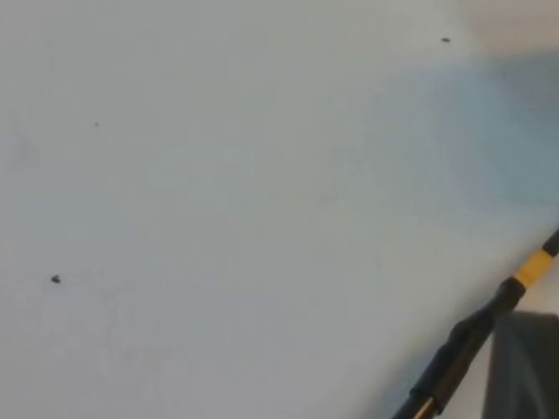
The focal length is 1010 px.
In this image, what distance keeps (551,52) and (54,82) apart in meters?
0.180

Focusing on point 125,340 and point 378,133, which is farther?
point 378,133

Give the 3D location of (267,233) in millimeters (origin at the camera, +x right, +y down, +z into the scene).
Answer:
(-4, 7, 314)

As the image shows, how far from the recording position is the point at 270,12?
1.288 feet

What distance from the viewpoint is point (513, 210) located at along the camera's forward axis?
312 mm

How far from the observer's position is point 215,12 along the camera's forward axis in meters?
0.397

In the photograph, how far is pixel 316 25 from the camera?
384mm

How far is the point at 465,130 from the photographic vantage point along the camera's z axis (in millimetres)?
337

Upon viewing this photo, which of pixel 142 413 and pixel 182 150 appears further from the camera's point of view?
pixel 182 150

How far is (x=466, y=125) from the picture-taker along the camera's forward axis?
0.339 meters

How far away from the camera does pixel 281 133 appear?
1.128ft

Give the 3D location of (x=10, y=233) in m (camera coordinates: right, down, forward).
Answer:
(-0.087, 0.008, 0.323)

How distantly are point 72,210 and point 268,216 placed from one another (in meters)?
0.065

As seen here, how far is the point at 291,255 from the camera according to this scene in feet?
1.008

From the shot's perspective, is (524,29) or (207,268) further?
(524,29)

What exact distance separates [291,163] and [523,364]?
23.1cm

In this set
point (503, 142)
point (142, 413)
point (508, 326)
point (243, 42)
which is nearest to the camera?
point (508, 326)

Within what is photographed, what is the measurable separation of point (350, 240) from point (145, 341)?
69 millimetres

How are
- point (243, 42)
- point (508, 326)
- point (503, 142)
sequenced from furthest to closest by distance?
point (243, 42) > point (503, 142) > point (508, 326)

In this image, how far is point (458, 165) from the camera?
0.326 m

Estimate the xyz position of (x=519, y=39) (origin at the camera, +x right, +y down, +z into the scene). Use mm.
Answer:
(85, -61, 368)

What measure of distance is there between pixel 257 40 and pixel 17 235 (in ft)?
0.395

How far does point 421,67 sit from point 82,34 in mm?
134
